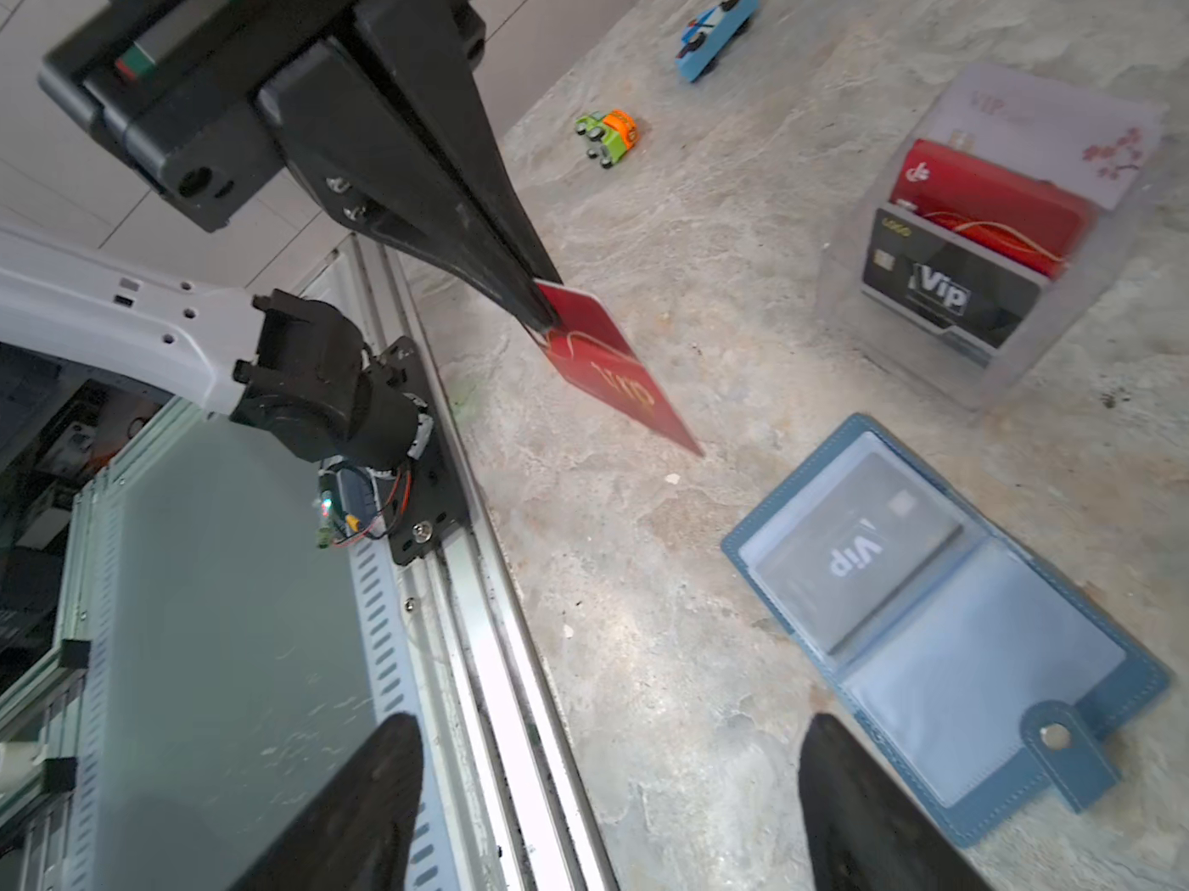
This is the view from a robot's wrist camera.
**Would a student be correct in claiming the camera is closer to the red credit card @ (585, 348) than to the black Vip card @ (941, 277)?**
yes

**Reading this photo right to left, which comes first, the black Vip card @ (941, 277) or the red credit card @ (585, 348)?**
the black Vip card

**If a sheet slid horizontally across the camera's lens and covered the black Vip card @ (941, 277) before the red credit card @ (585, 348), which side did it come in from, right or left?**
right

